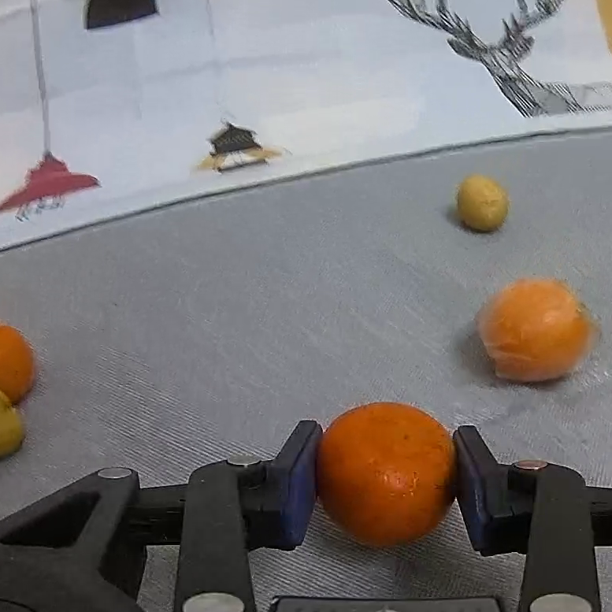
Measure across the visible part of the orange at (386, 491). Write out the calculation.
True size ≈ 3.3 cm
Edges: (386, 402), (386, 547)
Size in the image = 547 - 402 = 145 px
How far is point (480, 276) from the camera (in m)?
0.261
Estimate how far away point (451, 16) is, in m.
0.458
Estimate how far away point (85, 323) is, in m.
0.242
